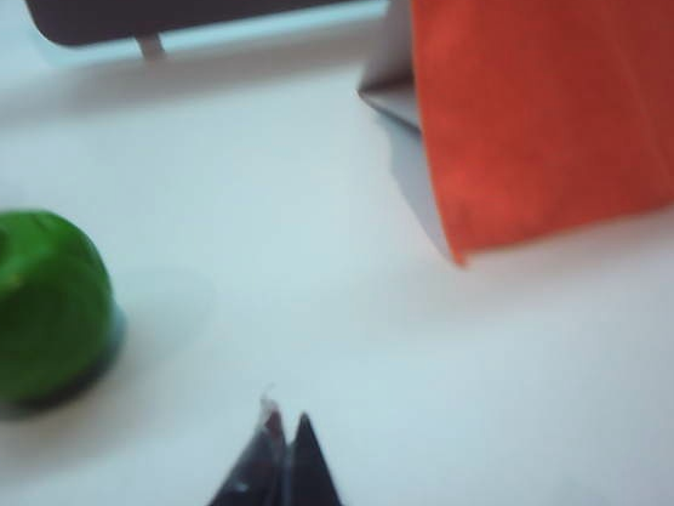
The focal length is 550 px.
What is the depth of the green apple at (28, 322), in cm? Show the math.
Physical size ≈ 8.3 cm
Edge pixels: (28, 210), (28, 399)
Size in the image = 399 - 210 = 189 px
Distance = focal length * physical size / size in the image = 550 * 8.3 / 189 = 24.2 cm
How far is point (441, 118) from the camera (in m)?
0.29
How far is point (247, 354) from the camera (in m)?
0.27
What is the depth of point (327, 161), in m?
0.41
